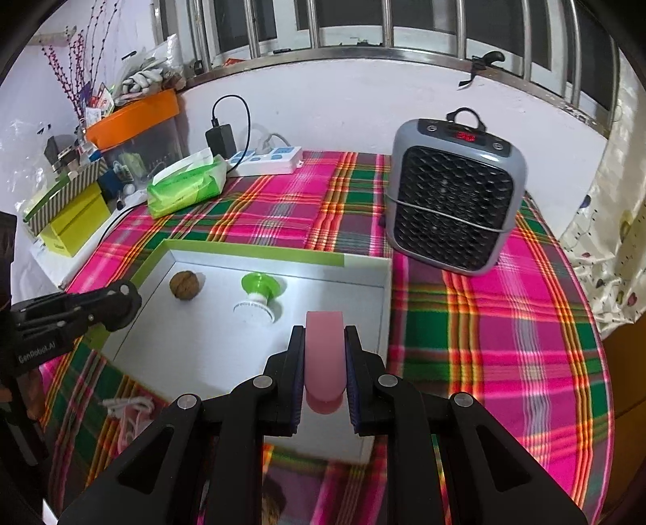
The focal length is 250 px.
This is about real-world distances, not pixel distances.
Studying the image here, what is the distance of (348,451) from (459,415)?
102 millimetres

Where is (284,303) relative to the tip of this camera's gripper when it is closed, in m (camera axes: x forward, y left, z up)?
(0.080, 0.032, 0.009)

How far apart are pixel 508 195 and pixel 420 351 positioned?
13.6 cm

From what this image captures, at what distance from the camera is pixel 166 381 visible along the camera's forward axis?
0.162 metres

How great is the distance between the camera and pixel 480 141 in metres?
0.135

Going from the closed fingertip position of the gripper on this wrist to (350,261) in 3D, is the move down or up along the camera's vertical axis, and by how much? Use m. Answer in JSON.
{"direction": "up", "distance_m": 0.044}

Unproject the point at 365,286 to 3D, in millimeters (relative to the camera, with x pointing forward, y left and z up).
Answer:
(213, -39, -14)

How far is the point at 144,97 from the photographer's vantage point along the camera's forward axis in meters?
0.329

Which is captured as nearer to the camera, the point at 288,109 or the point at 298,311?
the point at 298,311

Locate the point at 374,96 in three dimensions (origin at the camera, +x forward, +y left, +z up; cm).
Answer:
(37.5, -9.9, 32.6)

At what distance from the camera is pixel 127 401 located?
0.138 metres

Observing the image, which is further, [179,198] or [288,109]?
[288,109]

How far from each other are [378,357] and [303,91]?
1.654ft

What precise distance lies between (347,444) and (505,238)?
0.647 ft

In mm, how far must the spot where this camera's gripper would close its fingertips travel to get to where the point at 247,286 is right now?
87

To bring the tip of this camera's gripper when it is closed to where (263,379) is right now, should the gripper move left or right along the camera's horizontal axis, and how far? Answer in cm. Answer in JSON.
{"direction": "left", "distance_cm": 2.1}

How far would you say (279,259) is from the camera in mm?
215

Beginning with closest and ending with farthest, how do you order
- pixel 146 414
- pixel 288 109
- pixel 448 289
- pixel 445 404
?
pixel 445 404 < pixel 146 414 < pixel 448 289 < pixel 288 109

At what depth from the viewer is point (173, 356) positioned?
0.178 meters

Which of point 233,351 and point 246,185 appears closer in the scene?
point 233,351

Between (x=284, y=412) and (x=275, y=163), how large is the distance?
0.391 m

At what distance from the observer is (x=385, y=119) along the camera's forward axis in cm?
40.2

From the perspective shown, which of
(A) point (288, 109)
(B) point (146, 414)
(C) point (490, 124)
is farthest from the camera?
(A) point (288, 109)

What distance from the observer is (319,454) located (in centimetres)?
12.6

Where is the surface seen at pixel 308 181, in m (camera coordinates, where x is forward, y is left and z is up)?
(0.366, 0.019, 0.138)

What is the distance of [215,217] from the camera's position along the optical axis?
0.316 meters

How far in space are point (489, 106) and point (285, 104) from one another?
1.343 feet
